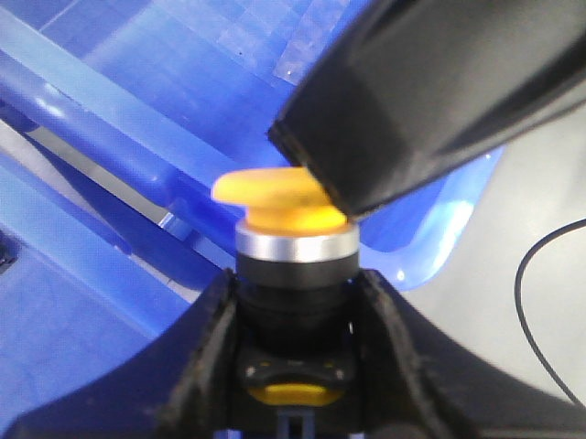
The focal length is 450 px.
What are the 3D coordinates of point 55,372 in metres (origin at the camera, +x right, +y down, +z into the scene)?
(-0.147, 0.106, 0.282)

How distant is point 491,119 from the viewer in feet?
0.261

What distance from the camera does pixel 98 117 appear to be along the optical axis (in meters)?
0.192

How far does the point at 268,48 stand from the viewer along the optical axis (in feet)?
1.327

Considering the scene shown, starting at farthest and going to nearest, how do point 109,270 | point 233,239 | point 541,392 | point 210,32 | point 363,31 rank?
point 210,32, point 233,239, point 109,270, point 363,31, point 541,392

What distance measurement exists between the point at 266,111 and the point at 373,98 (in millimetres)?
303

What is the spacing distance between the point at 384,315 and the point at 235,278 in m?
0.037

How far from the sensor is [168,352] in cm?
7.5

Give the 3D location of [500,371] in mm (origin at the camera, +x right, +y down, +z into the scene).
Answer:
(31, 26, 69)

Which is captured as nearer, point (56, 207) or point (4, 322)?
point (56, 207)

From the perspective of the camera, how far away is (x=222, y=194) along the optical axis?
0.105m

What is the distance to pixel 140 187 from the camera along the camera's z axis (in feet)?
0.669

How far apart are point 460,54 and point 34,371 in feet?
0.999

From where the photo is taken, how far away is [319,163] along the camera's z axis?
3.71 inches

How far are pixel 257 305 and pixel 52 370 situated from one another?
24.3 centimetres

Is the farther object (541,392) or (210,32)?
(210,32)

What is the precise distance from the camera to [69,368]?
0.284 metres

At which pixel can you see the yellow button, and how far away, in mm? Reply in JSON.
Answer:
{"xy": [275, 195], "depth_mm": 99}
